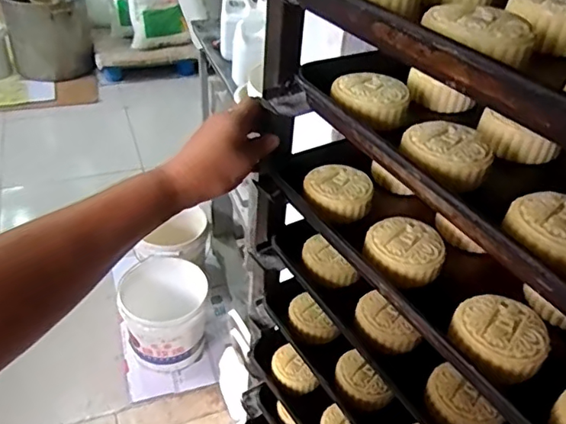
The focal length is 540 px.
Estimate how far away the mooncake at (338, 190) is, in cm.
51.3
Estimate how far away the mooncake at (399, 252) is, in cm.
45.6
